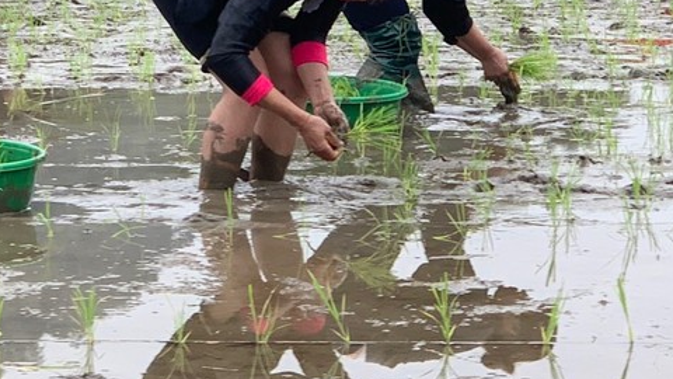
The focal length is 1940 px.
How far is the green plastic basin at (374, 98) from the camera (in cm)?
694.5
